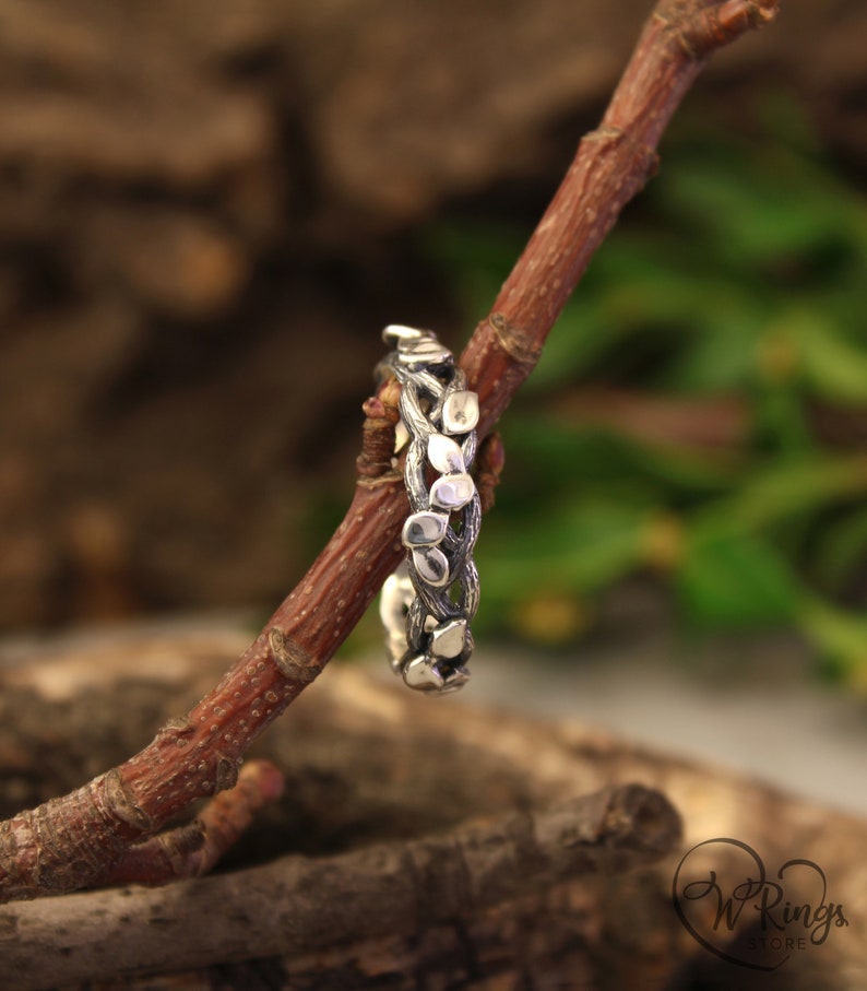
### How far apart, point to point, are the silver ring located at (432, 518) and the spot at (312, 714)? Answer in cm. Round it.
4cm

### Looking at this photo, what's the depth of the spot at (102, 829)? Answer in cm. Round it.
10cm

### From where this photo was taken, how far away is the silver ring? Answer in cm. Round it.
10cm

